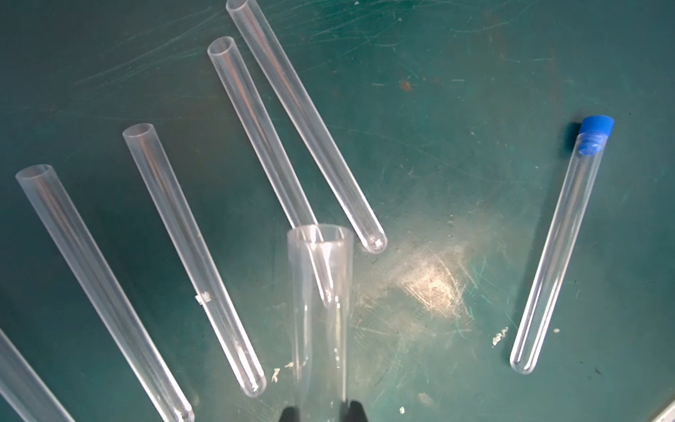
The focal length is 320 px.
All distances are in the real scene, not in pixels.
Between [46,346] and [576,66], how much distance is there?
1.143ft

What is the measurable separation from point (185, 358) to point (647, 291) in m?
0.31

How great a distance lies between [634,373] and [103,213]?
361 millimetres

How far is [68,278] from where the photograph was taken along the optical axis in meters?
0.16

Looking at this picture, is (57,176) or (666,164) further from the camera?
(666,164)

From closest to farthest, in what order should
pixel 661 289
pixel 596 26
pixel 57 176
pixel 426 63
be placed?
pixel 57 176 → pixel 426 63 → pixel 596 26 → pixel 661 289

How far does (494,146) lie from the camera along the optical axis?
0.21 m

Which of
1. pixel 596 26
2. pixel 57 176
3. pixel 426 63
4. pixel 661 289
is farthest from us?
pixel 661 289

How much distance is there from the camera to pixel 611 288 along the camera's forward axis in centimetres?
22.9

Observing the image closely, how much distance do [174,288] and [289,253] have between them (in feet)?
0.21

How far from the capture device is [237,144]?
174 millimetres

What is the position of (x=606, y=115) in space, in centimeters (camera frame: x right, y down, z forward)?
(17.7, -5.9, 22.1)

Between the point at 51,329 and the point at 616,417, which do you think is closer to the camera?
the point at 51,329

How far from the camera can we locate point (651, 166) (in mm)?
230

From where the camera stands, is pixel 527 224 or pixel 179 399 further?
pixel 527 224

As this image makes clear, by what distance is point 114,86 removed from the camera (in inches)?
6.31

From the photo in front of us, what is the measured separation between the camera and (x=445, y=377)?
207mm

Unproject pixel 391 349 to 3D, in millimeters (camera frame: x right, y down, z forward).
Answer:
(33, 81, 199)

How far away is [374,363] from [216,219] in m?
0.13

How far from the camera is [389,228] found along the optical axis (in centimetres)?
19.4

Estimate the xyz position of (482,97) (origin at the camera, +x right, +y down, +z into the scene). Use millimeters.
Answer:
(89, -65, 202)

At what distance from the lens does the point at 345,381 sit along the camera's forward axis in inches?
7.52
